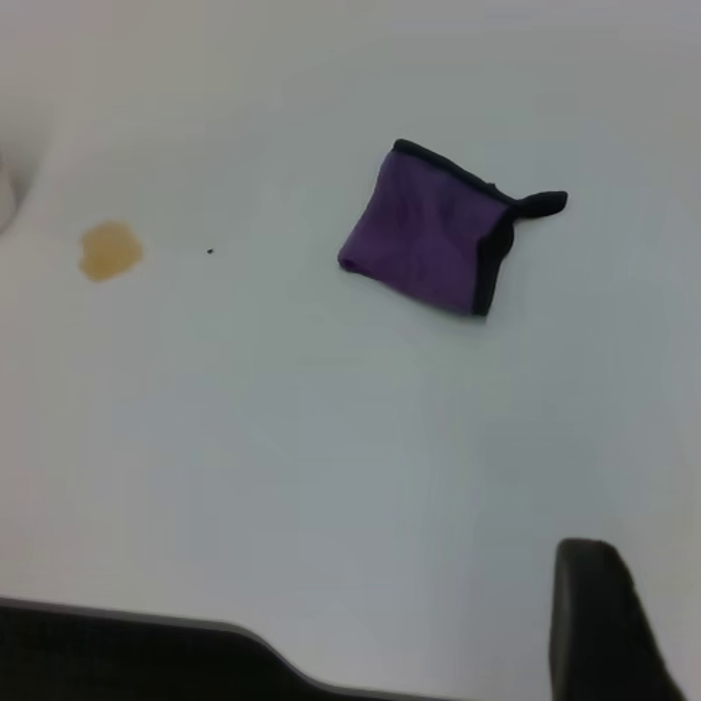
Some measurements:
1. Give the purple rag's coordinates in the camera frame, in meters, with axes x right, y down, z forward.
0.032, -0.081, 0.595
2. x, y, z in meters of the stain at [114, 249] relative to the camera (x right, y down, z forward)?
-0.179, -0.073, 0.596
